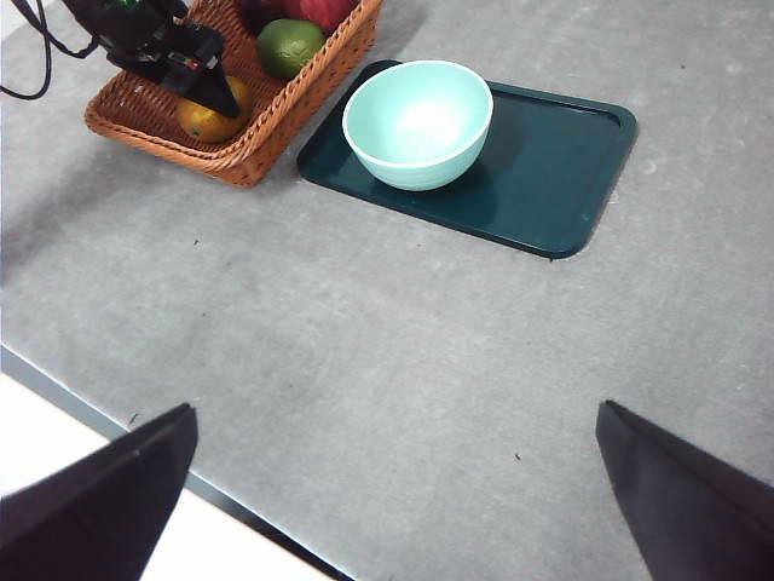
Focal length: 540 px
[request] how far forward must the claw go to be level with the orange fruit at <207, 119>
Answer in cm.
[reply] ~40.9cm.
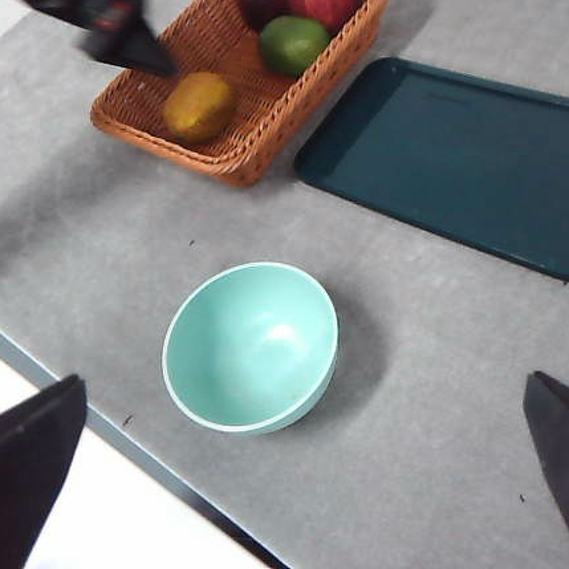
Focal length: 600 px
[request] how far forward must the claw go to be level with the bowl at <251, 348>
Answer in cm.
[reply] ~28.0cm.
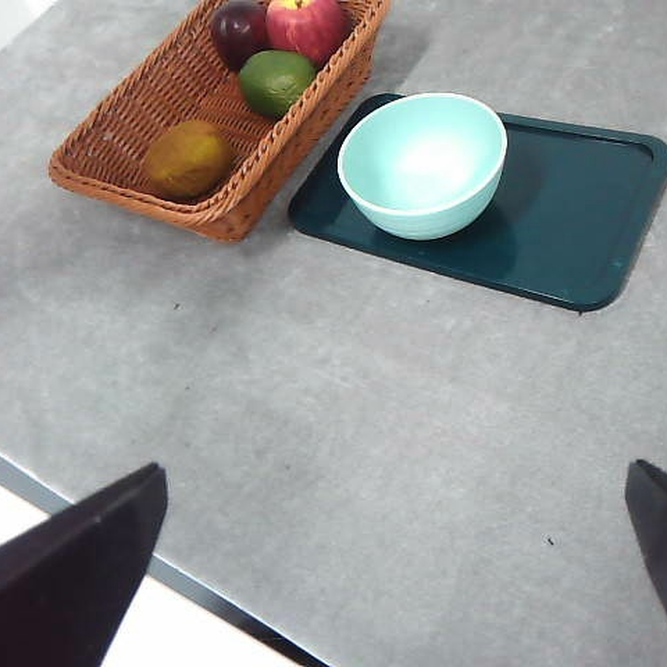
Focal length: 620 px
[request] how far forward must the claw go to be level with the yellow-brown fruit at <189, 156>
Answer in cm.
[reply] ~41.4cm.
